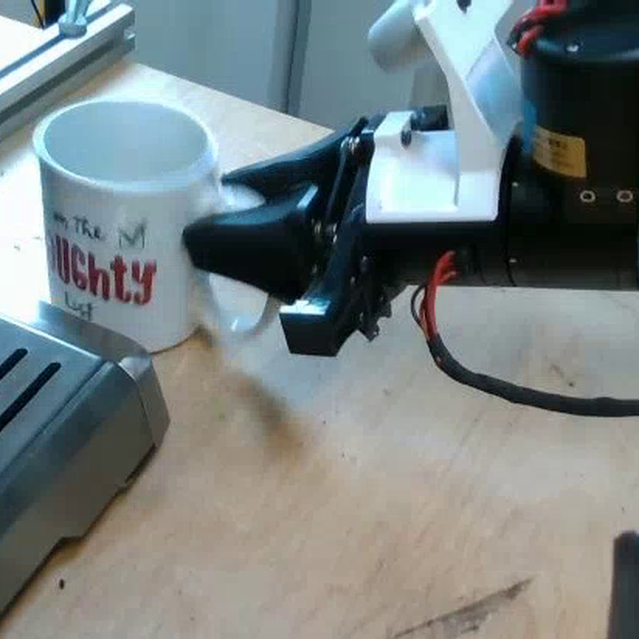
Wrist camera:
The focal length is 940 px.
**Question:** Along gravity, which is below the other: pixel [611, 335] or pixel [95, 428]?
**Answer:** pixel [611, 335]

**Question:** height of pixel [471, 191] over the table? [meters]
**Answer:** 0.143

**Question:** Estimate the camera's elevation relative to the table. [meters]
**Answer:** 0.323

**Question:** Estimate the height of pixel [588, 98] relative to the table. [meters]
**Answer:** 0.191

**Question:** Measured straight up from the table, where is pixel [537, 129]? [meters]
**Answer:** 0.173

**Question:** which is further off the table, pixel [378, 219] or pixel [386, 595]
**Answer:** pixel [378, 219]

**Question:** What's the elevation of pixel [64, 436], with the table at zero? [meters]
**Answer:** 0.055

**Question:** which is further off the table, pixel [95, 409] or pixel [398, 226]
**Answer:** pixel [398, 226]

